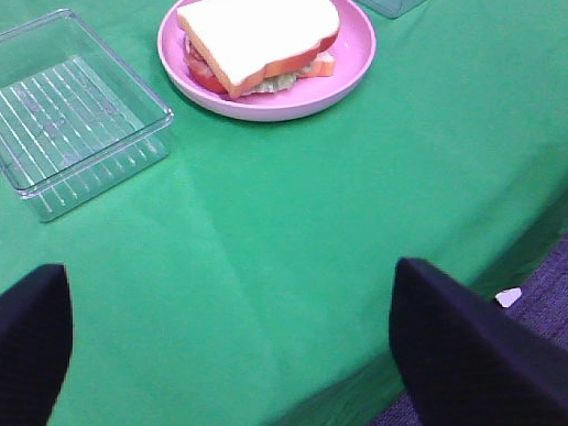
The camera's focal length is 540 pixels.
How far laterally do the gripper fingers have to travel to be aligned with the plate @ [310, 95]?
right by 82 mm
